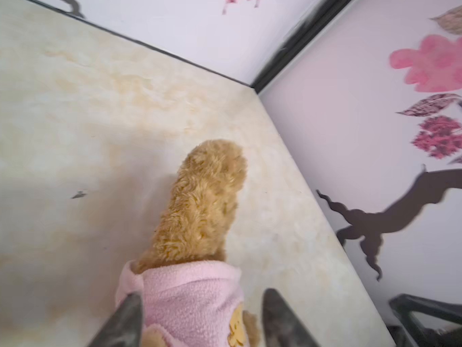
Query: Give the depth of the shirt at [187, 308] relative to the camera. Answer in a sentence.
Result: It's about 15.3 centimetres away.
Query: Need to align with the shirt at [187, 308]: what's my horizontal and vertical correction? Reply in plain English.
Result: 0.7 centimetres left and 5.7 centimetres down to line up with the shirt at [187, 308].
